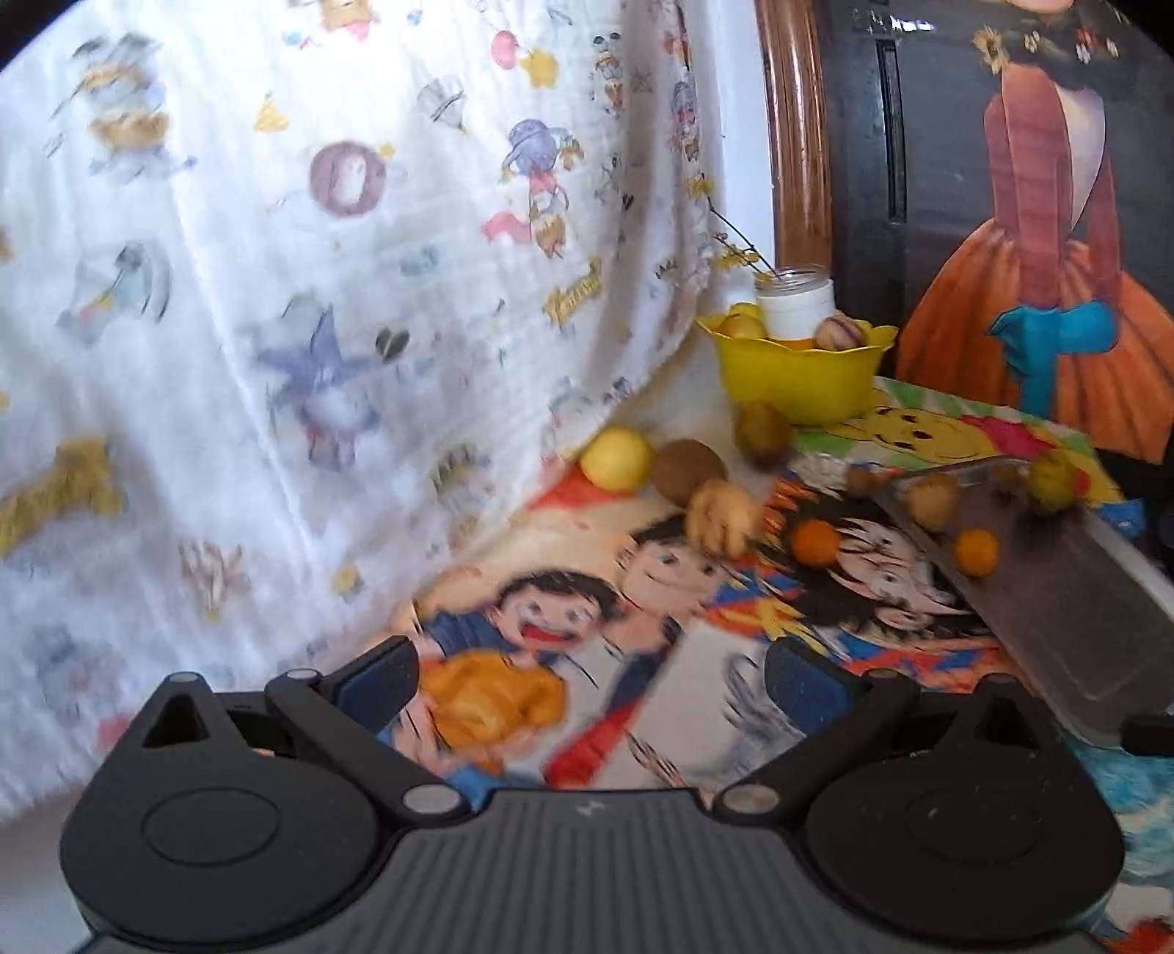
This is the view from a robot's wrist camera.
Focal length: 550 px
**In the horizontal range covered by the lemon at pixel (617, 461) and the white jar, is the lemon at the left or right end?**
Left

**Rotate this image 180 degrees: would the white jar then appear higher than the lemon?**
No

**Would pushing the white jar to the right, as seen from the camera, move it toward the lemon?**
No

